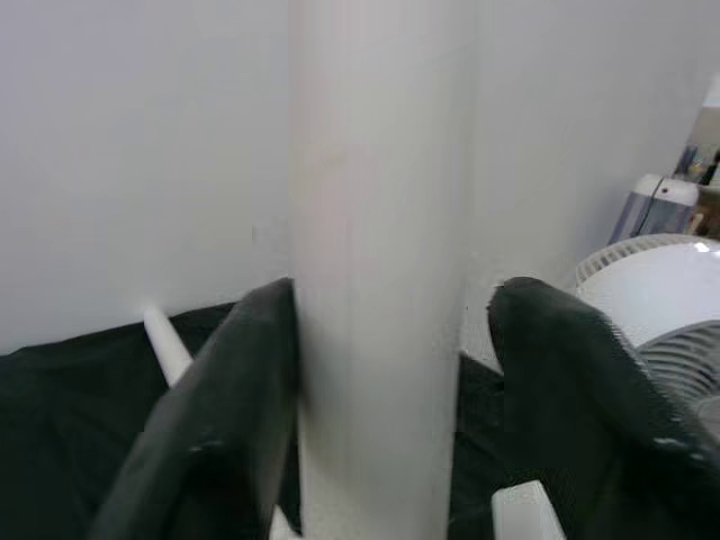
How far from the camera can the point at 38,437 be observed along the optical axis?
1.181 feet

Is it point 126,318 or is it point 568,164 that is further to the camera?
point 568,164

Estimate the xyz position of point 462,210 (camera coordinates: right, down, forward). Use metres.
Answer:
(0.017, -0.009, 0.081)

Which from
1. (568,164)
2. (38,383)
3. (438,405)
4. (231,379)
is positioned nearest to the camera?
(231,379)

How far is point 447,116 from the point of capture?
75 millimetres

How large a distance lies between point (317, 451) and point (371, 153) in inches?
2.19

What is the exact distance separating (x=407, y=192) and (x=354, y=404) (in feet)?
0.124

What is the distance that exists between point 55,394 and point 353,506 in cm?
42.8

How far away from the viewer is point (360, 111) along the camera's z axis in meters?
0.073

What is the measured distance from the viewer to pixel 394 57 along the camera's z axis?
2.78 inches

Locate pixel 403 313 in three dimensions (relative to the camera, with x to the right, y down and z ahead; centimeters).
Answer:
(0.7, 0.8, 7.7)

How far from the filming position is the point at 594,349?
0.216ft

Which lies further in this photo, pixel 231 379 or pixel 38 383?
pixel 38 383

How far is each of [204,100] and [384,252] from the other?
0.458 m

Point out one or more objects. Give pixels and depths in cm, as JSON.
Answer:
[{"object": "leg", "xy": [378, 281], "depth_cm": 7.6}]

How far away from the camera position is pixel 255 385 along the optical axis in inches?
2.39

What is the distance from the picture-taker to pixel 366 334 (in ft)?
0.253

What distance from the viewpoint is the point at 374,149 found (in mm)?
73
